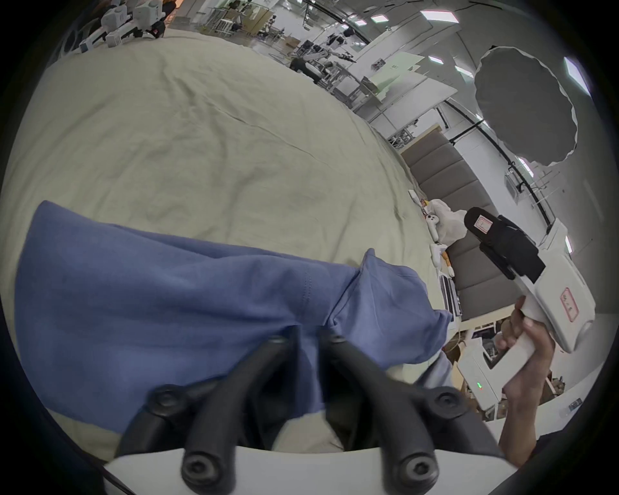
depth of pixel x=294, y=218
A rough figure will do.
Pixel x=294, y=218 has a depth from the camera of 189 mm.

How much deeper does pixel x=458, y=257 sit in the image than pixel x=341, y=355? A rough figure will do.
Measured from the camera, pixel x=458, y=257 sits behind pixel x=341, y=355 by 619 mm.

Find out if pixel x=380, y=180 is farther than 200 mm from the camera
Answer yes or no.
yes

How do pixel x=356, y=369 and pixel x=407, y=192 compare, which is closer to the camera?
In the depth comparison of pixel x=356, y=369 and pixel x=407, y=192, the closer one is pixel x=356, y=369.

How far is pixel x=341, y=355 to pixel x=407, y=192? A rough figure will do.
The real-world distance between pixel x=341, y=355 and pixel x=407, y=192 is approximately 736 mm.

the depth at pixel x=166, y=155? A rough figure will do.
The camera is separated from pixel x=166, y=155 by 117 mm.

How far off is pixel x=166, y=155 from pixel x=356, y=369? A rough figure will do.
Straight-line distance, pixel x=356, y=369 to pixel x=166, y=155: 207 mm.

